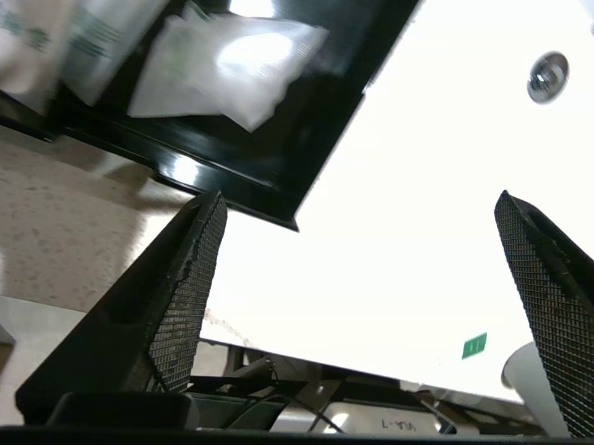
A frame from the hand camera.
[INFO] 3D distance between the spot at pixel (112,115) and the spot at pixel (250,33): 3.4 in.
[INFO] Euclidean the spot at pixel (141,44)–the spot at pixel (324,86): 3.9 in.
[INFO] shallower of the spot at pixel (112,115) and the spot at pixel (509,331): The spot at pixel (112,115).
